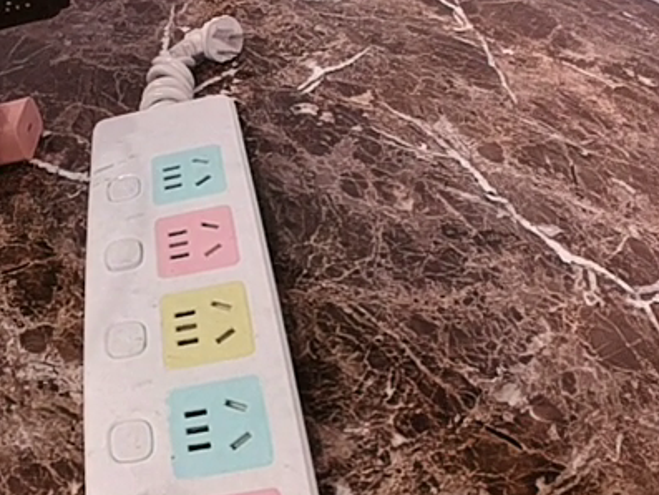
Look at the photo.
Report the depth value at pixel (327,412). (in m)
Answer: It's about 0.22 m away.
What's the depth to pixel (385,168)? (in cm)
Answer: Roughly 30 cm from the viewpoint.
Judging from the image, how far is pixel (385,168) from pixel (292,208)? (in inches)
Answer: Close to 2 in.
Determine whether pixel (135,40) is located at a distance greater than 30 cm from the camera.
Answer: Yep.
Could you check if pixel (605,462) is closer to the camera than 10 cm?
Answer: Nope.
